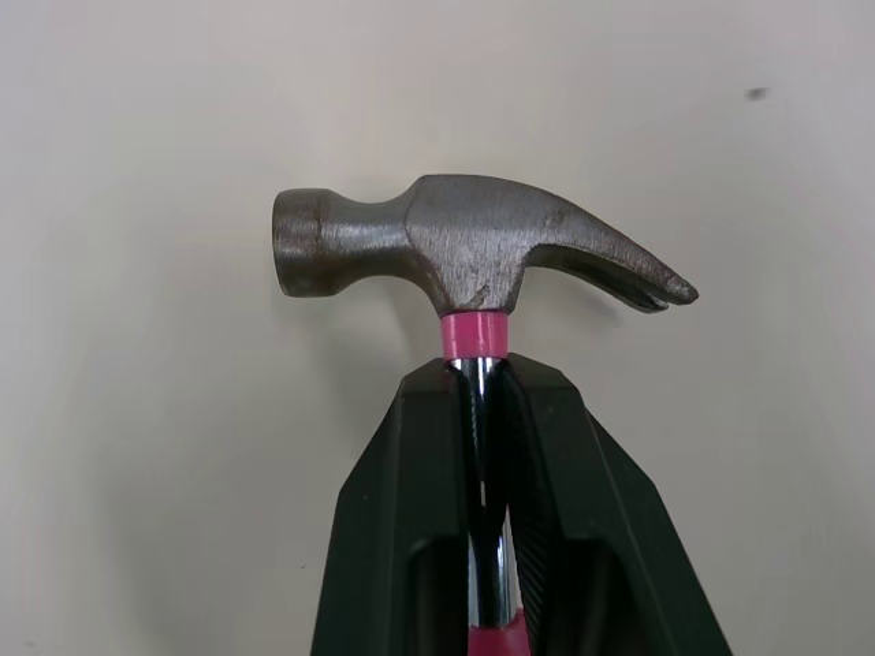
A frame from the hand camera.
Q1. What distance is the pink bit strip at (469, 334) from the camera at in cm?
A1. 9.2

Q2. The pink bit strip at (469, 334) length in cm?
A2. 1.1

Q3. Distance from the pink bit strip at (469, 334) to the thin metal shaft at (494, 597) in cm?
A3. 4.3

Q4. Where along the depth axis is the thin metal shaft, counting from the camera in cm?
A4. 8.5

